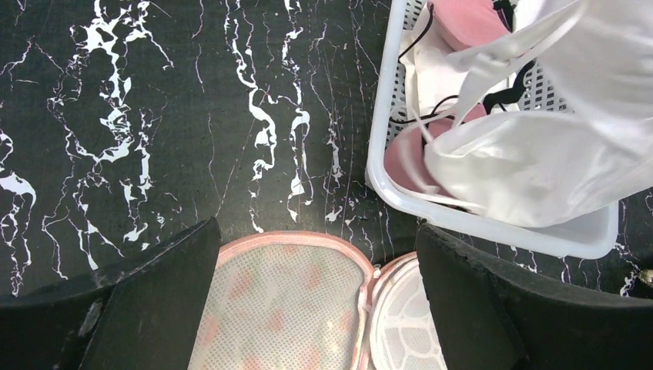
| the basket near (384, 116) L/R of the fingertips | right |
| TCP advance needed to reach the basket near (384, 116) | 5.3 in |
